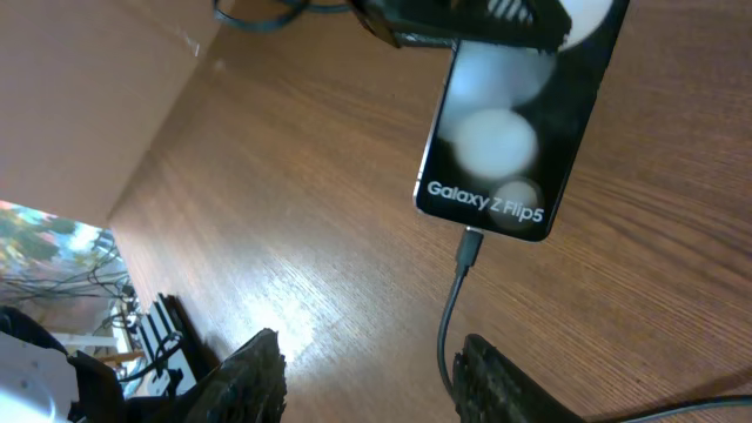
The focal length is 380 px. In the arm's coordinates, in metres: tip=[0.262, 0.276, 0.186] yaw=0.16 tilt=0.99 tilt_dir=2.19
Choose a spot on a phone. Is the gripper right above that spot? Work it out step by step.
Phone: at (521, 92)
Going straight down, the gripper lands at: (544, 368)
Gap right in the image: about 0.033 m (measured parallel to the ground, though from here the point appears left of the landing spot)
Gap up in the image: about 0.123 m
Image right, in the arm's axes = (cos(yaw), sin(yaw)) = (cos(0.16), sin(0.16)) = (0.987, 0.159)
Image up, in the arm's axes = (-sin(yaw), cos(yaw)) = (-0.159, 0.987)
Move = gap right * image right + gap up * image up = 0.033 * (0.987, 0.159) + 0.123 * (-0.159, 0.987) = (0.013, 0.127) m
New position = tip + move = (0.262, 0.276) + (0.013, 0.127) = (0.275, 0.403) m
Length of the move = sqrt(0.013^2 + 0.127^2) = 0.128 m
Lined up (within 0.02 m)? 0.128 >= 0.02, so no
